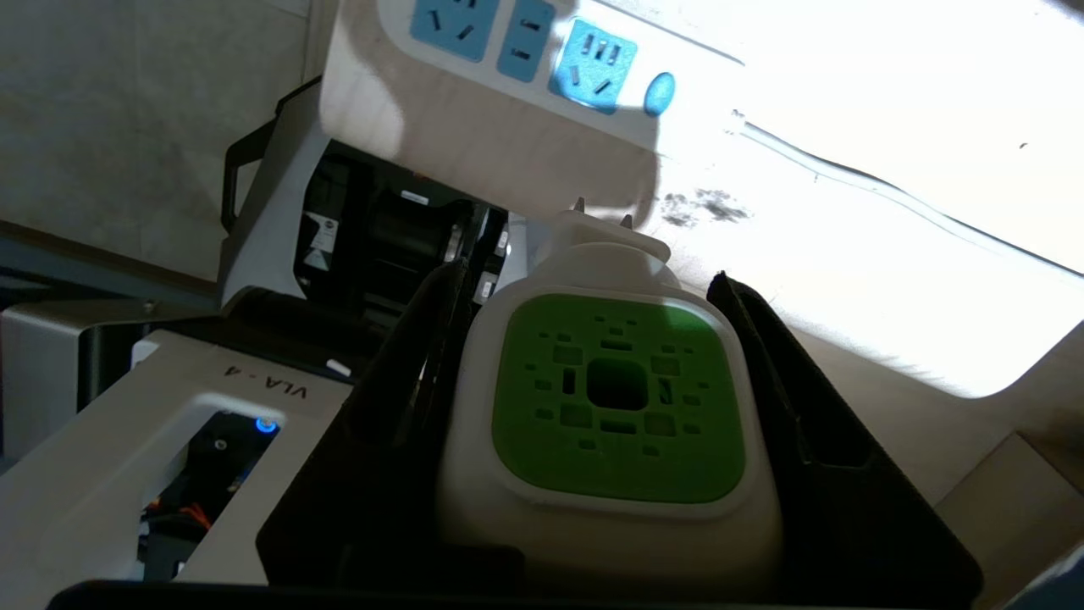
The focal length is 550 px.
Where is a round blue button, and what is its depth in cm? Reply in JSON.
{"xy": [660, 90], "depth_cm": 28.5}
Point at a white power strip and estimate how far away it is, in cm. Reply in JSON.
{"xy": [683, 132], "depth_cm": 29.4}
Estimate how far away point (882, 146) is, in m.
0.292
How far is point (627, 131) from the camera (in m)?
0.292
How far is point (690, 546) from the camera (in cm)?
7.1
